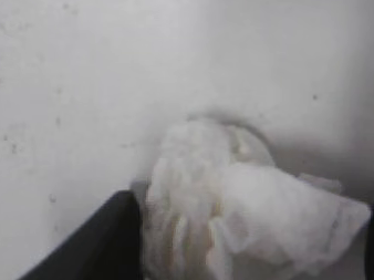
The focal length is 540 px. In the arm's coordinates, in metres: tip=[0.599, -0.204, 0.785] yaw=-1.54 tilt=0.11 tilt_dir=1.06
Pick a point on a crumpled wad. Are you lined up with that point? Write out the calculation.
Crumpled wad: at (233, 229)
Going straight down, the gripper lands at: (257, 234)
Offset right in the picture ≈ -0.004 m
Offset up in the picture ≈ 0.008 m
Picture right, in the arm's axes = (cos(yaw), sin(yaw)) = (cos(-1.54), sin(-1.54)) = (0.031, -1.000)
Picture up, in the arm's axes = (-sin(yaw), cos(yaw)) = (1.000, 0.031)
Move = offset right · picture right + offset up · picture up = -0.004 · (0.031, -1.000) + 0.008 · (1.000, 0.031) = (0.008, 0.004) m
New position = tip + move = (0.599, -0.204) + (0.008, 0.004) = (0.607, -0.200) m
Distance to move = √(0.008² + 0.004²) = 0.009 m
Lined up (within 0.02 m)? 0.009 < 0.02, so yes
